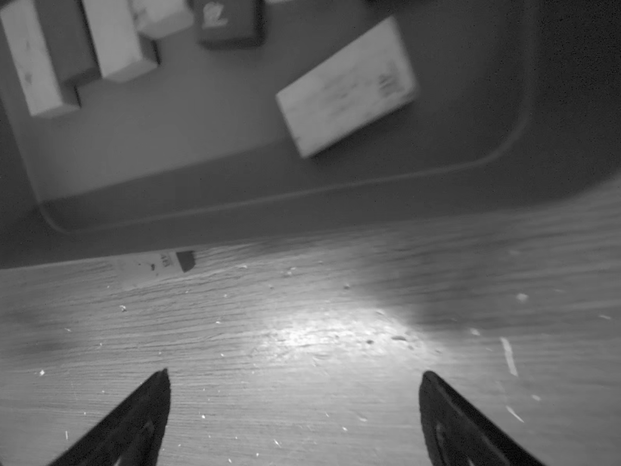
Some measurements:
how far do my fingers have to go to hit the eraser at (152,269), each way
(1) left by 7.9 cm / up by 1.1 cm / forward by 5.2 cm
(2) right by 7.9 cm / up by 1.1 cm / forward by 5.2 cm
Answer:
(1) left by 7.9 cm / up by 1.1 cm / forward by 5.2 cm
